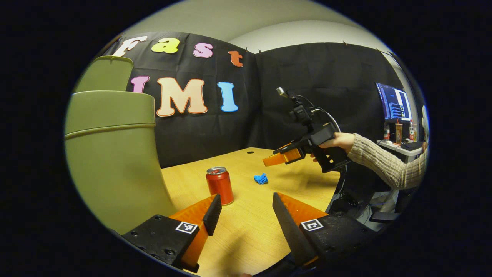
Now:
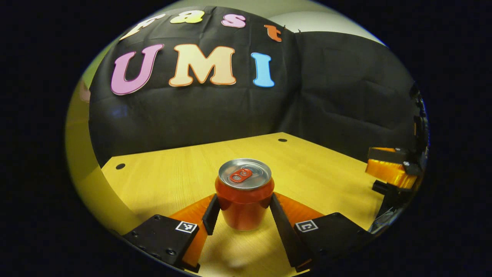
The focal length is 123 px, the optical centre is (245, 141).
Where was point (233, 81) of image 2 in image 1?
[205, 110]
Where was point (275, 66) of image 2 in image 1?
[238, 91]
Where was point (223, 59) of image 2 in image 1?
[196, 91]
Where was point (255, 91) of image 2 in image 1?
[223, 116]
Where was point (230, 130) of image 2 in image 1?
[208, 150]
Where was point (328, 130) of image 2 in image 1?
[289, 138]
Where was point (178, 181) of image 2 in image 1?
[178, 187]
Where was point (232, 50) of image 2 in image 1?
[202, 82]
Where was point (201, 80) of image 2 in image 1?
[181, 111]
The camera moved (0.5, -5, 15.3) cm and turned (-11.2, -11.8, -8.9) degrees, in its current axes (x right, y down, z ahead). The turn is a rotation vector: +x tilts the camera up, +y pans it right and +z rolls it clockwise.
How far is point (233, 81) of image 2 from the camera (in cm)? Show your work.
Match in image 1: (205, 110)
Lens distortion: too large to triangulate
Depth by eye ≈ 56.6 cm
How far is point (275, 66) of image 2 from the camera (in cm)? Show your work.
Match in image 1: (238, 91)
Lens distortion: too large to triangulate
Depth by eye ≈ 65.1 cm
